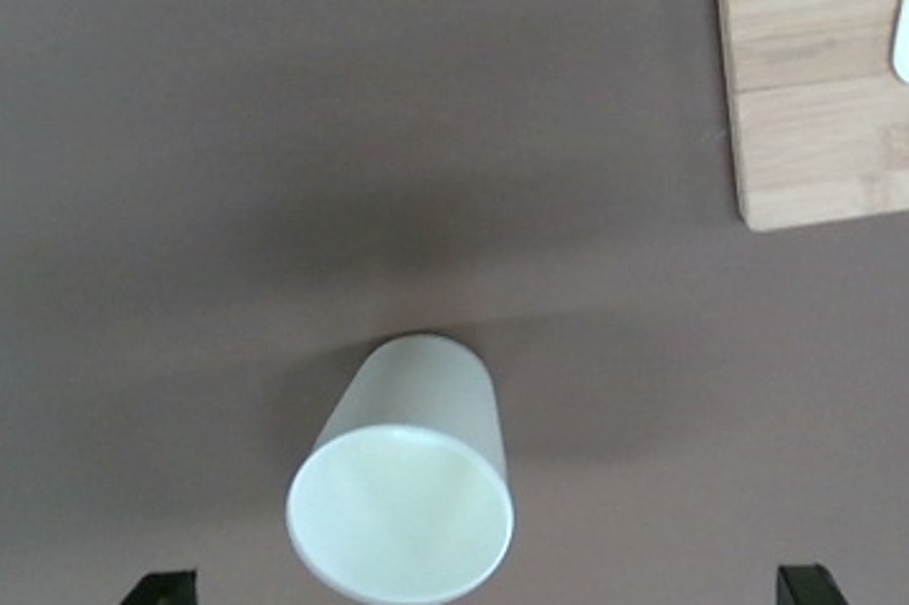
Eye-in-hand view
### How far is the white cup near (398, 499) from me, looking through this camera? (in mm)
380

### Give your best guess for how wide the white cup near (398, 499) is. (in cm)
7.4

